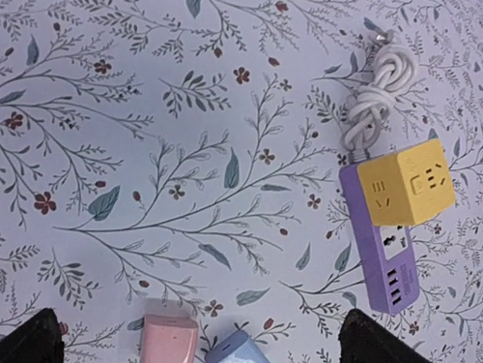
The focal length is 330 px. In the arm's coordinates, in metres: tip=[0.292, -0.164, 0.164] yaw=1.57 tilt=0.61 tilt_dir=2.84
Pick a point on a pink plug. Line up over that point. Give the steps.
Pink plug: pixel (169, 338)
Where the gripper would land: (158, 260)
Offset right in the image ≈ 0.005 m
Offset up in the image ≈ -0.058 m
Image right, in the arm's axes = (cos(yaw), sin(yaw)) = (cos(1.57), sin(1.57)) = (0.001, 1.000)
Image up, in the arm's axes = (-sin(yaw), cos(yaw)) = (-1.000, 0.001)
Move = offset right * image right + offset up * image up = 0.005 * (0.001, 1.000) + (-0.058) * (-1.000, 0.001) = (0.058, 0.005) m
Goal = tip + move = (0.292, -0.164) + (0.058, 0.005) = (0.350, -0.159) m
Distance to move = sqrt(0.058^2 + 0.005^2) = 0.058 m
Lined up before the move (within 0.02 m)? 0.058 >= 0.02, so no
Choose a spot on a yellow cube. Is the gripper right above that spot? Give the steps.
Yellow cube: pixel (408, 188)
Where the gripper would land: (158, 260)
Offset right in the image ≈ 0.179 m
Offset up in the image ≈ 0.052 m
Image right, in the arm's axes = (cos(yaw), sin(yaw)) = (cos(1.57), sin(1.57)) = (0.001, 1.000)
Image up, in the arm's axes = (-sin(yaw), cos(yaw)) = (-1.000, 0.001)
Move = offset right * image right + offset up * image up = 0.179 * (0.001, 1.000) + 0.052 * (-1.000, 0.001) = (-0.052, 0.179) m
Goal = tip + move = (0.292, -0.164) + (-0.052, 0.179) = (0.240, 0.015) m
Distance to move = sqrt((-0.052)^2 + 0.179^2) = 0.186 m
Lined up (within 0.02 m)? 0.186 >= 0.02, so no
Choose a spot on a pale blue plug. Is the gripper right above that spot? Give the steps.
Pale blue plug: pixel (236, 360)
Where the gripper would land: (158, 260)
Offset right in the image ≈ 0.058 m
Offset up in the image ≈ -0.082 m
Image right, in the arm's axes = (cos(yaw), sin(yaw)) = (cos(1.57), sin(1.57)) = (0.001, 1.000)
Image up, in the arm's axes = (-sin(yaw), cos(yaw)) = (-1.000, 0.001)
Move = offset right * image right + offset up * image up = 0.058 * (0.001, 1.000) + (-0.082) * (-1.000, 0.001) = (0.082, 0.058) m
Goal = tip + move = (0.292, -0.164) + (0.082, 0.058) = (0.374, -0.106) m
Distance to move = sqrt(0.082^2 + 0.058^2) = 0.100 m
Lined up (within 0.02 m)? 0.100 >= 0.02, so no
